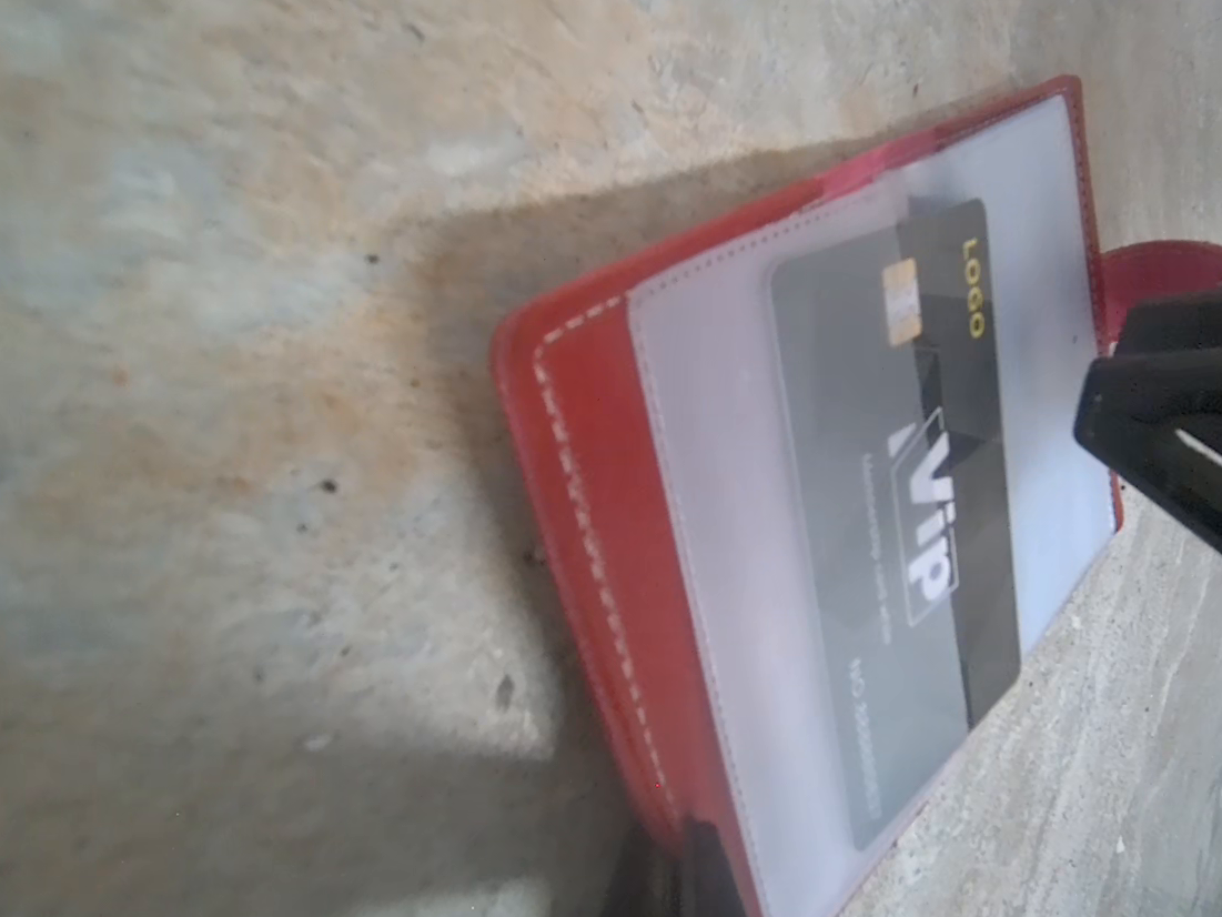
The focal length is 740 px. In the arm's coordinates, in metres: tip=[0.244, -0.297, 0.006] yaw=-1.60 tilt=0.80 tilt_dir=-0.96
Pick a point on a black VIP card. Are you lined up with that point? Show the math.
Black VIP card: pixel (881, 306)
Going straight down, the gripper lands at: (656, 854)
Gap right in the image: about 0.042 m
Gap up in the image: about 0.067 m
Image right, in the arm's axes = (cos(yaw), sin(yaw)) = (cos(-1.60), sin(-1.60)) = (-0.029, -1.000)
Image up, in the arm's axes = (-sin(yaw), cos(yaw)) = (1.000, -0.029)
Move = gap right * image right + gap up * image up = 0.042 * (-0.029, -1.000) + 0.067 * (1.000, -0.029) = (0.066, -0.044) m
New position = tip + move = (0.244, -0.297) + (0.066, -0.044) = (0.310, -0.341) m
Distance to move = sqrt(0.066^2 + (-0.044)^2) = 0.079 m
Lined up (within 0.02 m)? 0.079 >= 0.02, so no
